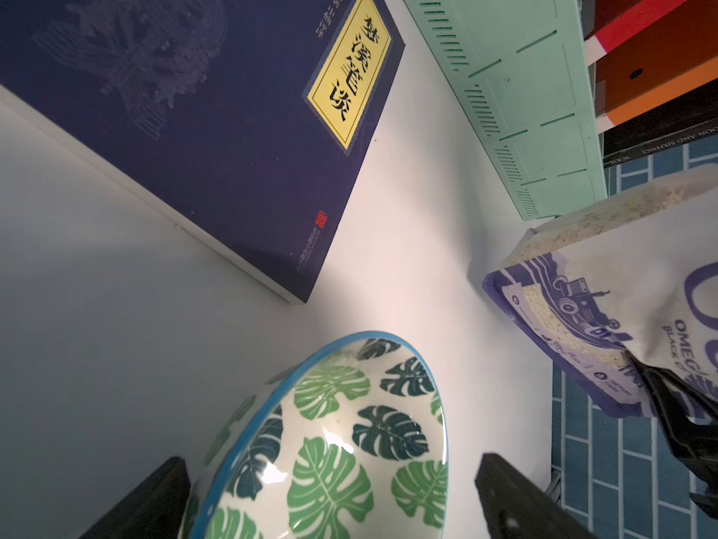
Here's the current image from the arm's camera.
(1) How big a vertical shift, in the end effector's frame, aims the gripper at the dark blue book? Report lengths in cm.
Solution: up: 9.7 cm
(2) What move do the gripper fingers need, in their own frame, to reach the yellow title label? Report lengths in cm.
Solution: right: 0.8 cm, up: 11.0 cm, forward: 13.1 cm
(3) How far must you still advance to be level with the dark blue book? Report lengths in cm.
Solution: 7.2 cm
(4) left or right for the dark blue book
Solution: left
